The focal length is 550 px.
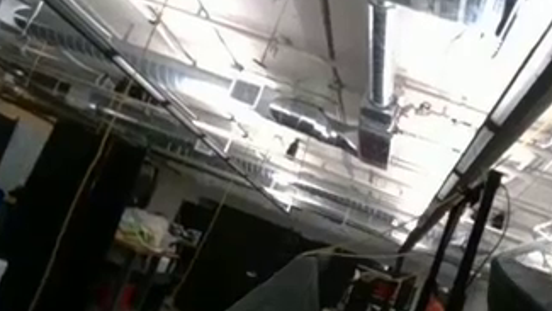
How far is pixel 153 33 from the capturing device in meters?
5.098

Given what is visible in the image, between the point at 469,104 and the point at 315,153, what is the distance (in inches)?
74.75

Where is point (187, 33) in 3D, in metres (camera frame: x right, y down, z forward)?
(-0.732, -1.040, 4.950)

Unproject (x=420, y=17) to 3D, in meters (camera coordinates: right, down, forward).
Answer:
(0.854, -0.812, 3.211)

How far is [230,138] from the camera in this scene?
18.441ft

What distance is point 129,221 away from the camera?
4615 mm

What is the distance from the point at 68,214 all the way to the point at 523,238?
386.7 cm

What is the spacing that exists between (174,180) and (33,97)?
4.665 ft

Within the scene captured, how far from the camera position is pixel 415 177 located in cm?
524.8

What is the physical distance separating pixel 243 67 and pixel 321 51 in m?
1.013

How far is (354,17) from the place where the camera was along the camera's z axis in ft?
12.180

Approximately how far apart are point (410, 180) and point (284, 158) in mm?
1262

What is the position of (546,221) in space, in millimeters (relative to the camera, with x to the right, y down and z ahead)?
(2493, 606, 4768)

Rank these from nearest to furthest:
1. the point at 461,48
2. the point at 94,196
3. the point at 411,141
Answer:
the point at 461,48, the point at 94,196, the point at 411,141

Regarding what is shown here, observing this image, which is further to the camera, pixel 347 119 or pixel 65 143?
pixel 347 119

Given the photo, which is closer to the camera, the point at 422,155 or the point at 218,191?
the point at 422,155

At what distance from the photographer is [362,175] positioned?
536.1cm

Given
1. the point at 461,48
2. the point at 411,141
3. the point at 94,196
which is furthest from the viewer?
the point at 411,141

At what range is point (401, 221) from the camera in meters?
5.234

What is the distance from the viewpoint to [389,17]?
10.645 feet

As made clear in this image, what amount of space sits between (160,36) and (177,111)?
0.705 meters

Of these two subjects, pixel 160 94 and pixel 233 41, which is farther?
pixel 160 94

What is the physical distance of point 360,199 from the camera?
210.05 inches
